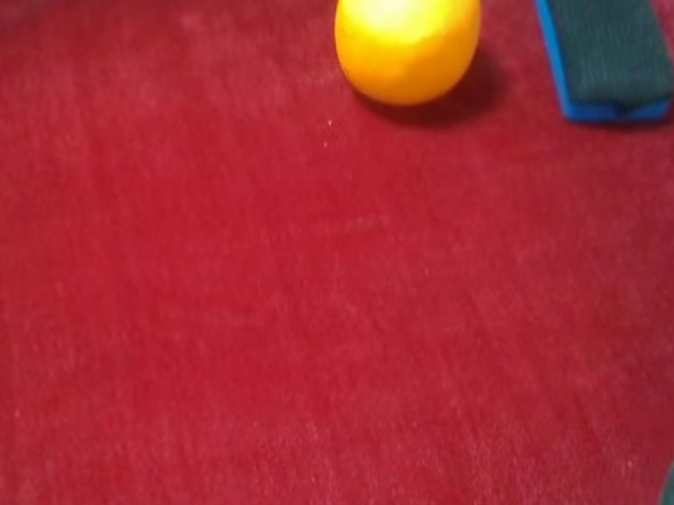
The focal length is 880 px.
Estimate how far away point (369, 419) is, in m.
0.39
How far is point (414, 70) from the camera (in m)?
0.45
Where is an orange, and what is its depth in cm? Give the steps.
Position in the image: (408, 10)
Edge pixels: (335, 29), (478, 29)
Apparent size = 478 - 335 = 143 px
Physical size: about 7.2 cm
Depth = focal length * physical size / apparent size = 880 * 7.2 / 143 = 44.3 cm
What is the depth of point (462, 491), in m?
0.37
